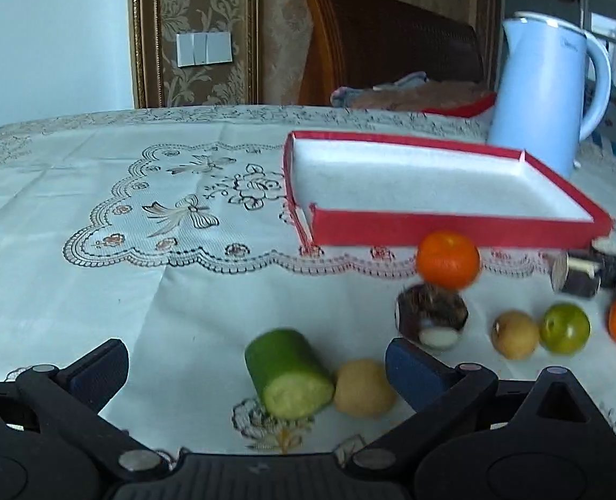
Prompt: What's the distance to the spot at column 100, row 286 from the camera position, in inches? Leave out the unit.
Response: 9.1

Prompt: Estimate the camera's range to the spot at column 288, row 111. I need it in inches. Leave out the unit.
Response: 26.5

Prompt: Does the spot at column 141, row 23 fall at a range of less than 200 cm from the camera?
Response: yep

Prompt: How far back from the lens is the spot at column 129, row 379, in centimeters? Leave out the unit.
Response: 17.2

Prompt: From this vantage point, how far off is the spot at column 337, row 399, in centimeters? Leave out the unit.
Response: 16.8

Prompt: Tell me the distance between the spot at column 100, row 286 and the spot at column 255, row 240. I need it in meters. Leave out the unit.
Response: 0.116

